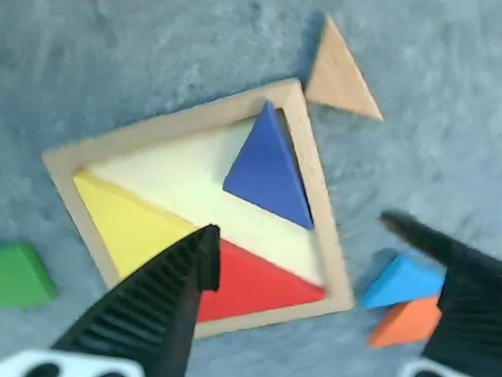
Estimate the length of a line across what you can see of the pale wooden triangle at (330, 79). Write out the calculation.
Physical size ≈ 2.3 cm
Edge pixels: (305, 93), (357, 66)
Apparent size = √((357 - 305)² + (93 - 66)²) = 59 px
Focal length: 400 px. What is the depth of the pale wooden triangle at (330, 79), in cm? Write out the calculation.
Depth = focal length × physical size / apparent size = 400 × 2.3 / 59 = 15.6 cm
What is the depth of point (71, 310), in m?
0.231
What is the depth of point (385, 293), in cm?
20.3
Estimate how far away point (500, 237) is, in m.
0.198
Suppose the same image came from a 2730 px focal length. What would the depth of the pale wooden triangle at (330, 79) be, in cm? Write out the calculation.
Depth = focal length × physical size / apparent size = 2730 × 2.3 / 59 = 106.4 cm
